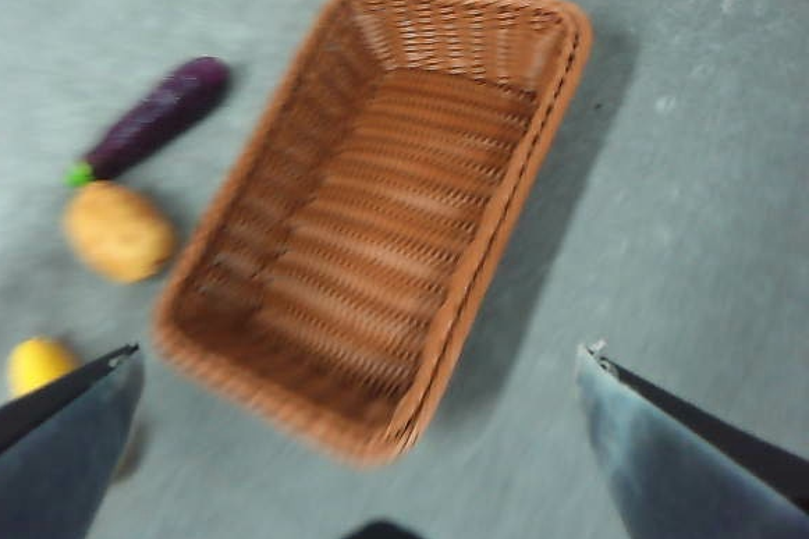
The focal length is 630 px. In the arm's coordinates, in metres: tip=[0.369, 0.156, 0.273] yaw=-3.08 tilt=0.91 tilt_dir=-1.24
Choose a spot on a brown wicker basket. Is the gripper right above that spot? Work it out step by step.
Brown wicker basket: pixel (337, 266)
Spot straight below the gripper: (516, 493)
Gap right in the picture ≈ -0.103 m
Gap up in the picture ≈ 0.144 m
Picture right, in the arm's axes = (cos(yaw), sin(yaw)) = (cos(-3.08), sin(-3.08)) = (-0.998, -0.062)
Picture up, in the arm's axes = (-sin(yaw), cos(yaw)) = (0.062, -0.998)
Move = gap right × picture right + gap up × picture up = -0.103 × (-0.998, -0.062) + 0.144 × (0.062, -0.998) = (0.112, -0.137) m
Target = tip + move = (0.369, 0.156) + (0.112, -0.137) = (0.481, 0.019) m
Length of the move = √(0.112² + (-0.137)²) = 0.177 m
Lined up (within 0.02 m)? 0.177 ≥ 0.02, so no
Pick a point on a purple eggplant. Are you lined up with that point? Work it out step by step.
Purple eggplant: pixel (183, 99)
Spot straight below the gripper: (516, 493)
Gap right in the picture ≈ -0.231 m
Gap up in the picture ≈ 0.299 m
Picture right, in the arm's axes = (cos(yaw), sin(yaw)) = (cos(-3.08), sin(-3.08)) = (-0.998, -0.062)
Picture up, in the arm's axes = (-sin(yaw), cos(yaw)) = (0.062, -0.998)
Move = gap right × picture right + gap up × picture up = -0.231 × (-0.998, -0.062) + 0.299 × (0.062, -0.998) = (0.249, -0.284) m
Target = tip + move = (0.369, 0.156) + (0.249, -0.284) = (0.618, -0.128) m
Length of the move = √(0.249² + (-0.284)²) = 0.378 m
Lined up (within 0.02 m)? 0.378 ≥ 0.02, so no
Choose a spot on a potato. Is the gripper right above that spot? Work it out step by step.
Potato: pixel (117, 231)
Spot straight below the gripper: (516, 493)
Gap right in the picture ≈ -0.256 m
Gap up in the picture ≈ 0.175 m
Picture right, in the arm's axes = (cos(yaw), sin(yaw)) = (cos(-3.08), sin(-3.08)) = (-0.998, -0.062)
Picture up, in the arm's axes = (-sin(yaw), cos(yaw)) = (0.062, -0.998)
Move = gap right × picture right + gap up × picture up = -0.256 × (-0.998, -0.062) + 0.175 × (0.062, -0.998) = (0.266, -0.159) m
Target = tip + move = (0.369, 0.156) + (0.266, -0.159) = (0.635, -0.003) m
Length of the move = √(0.266² + (-0.159)²) = 0.310 m
Lined up (within 0.02 m)? 0.310 ≥ 0.02, so no
